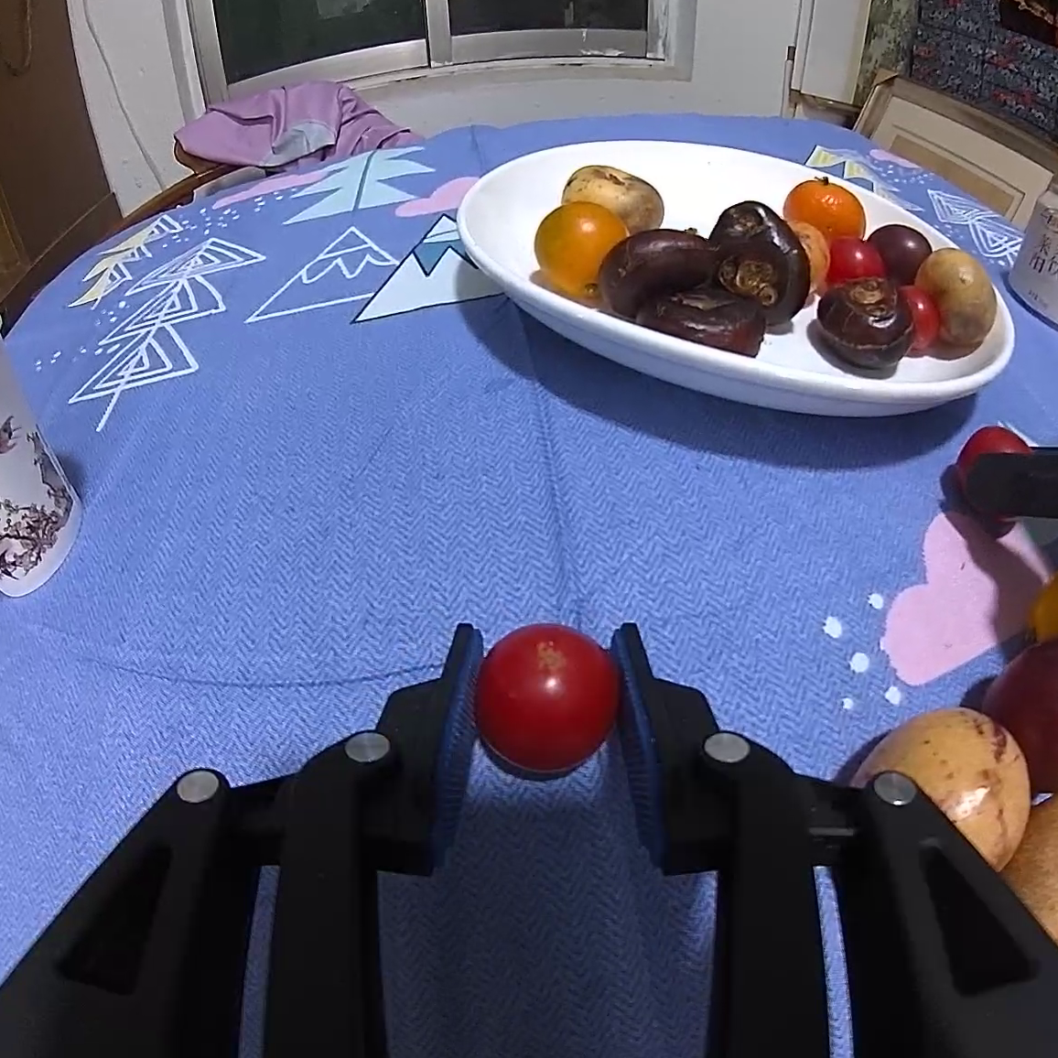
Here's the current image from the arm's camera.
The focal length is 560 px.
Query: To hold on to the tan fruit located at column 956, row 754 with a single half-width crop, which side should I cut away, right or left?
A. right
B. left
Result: B
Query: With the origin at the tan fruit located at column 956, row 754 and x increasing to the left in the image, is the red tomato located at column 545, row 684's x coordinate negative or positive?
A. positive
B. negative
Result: A
